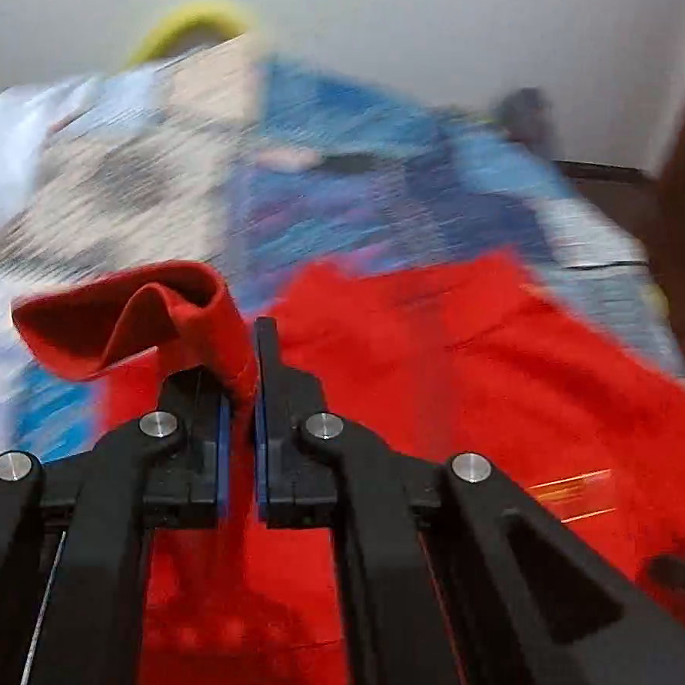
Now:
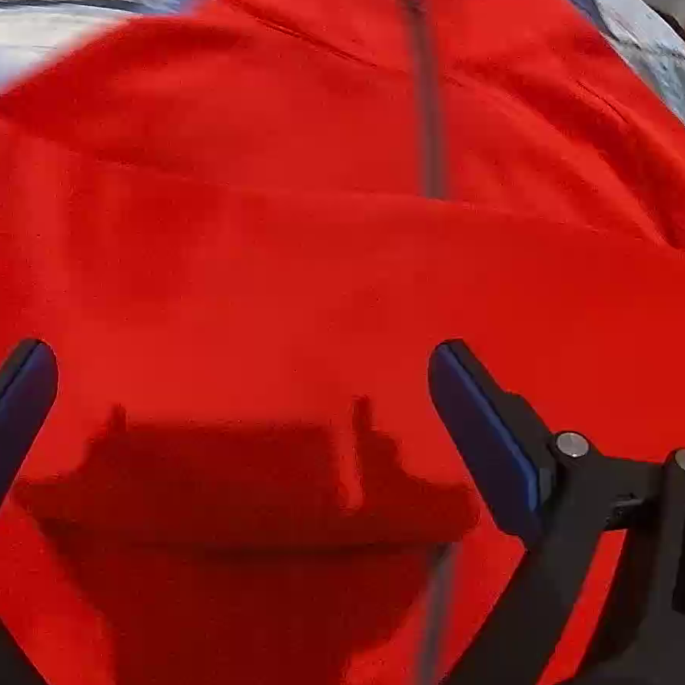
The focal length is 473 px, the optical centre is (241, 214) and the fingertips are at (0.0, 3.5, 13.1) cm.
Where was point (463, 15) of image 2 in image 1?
[452, 305]
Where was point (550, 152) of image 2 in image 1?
[514, 393]
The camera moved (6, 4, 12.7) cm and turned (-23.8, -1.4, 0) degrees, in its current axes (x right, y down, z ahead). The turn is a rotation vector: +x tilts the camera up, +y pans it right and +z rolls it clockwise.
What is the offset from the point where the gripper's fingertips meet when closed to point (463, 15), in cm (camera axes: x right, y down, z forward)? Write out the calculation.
Same point in image 1: (452, 305)
Lens distortion: too large to triangulate
Depth by eye ≈ 22.9 cm
Right of the camera ≈ 12.6 cm
Down from the camera ≈ -11.2 cm
From the fingertips = (right, down, depth) − fingertips = (12.6, -11.2, 22.9) − (0.0, 3.5, 13.1) = (12.6, -14.7, 9.8) cm
Between the fingers? no
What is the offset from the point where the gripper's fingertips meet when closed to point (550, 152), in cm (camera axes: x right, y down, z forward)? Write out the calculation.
Same point in image 1: (514, 393)
Lens distortion: too large to triangulate
Depth by eye ≈ 20.9 cm
Right of the camera ≈ 16.3 cm
Down from the camera ≈ -3.2 cm
From the fingertips = (right, down, depth) − fingertips = (16.3, -3.2, 20.9) − (0.0, 3.5, 13.1) = (16.3, -6.7, 7.8) cm
Between the fingers? no
